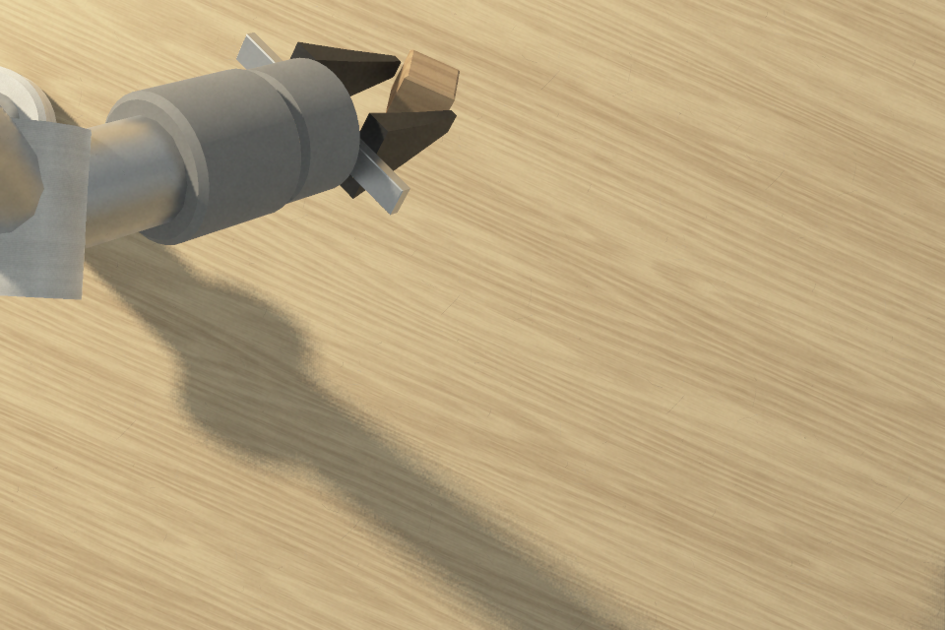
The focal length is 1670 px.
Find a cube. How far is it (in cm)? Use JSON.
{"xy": [423, 86], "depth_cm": 79.2}
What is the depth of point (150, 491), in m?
1.132
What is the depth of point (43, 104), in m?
1.103
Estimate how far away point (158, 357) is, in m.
1.132
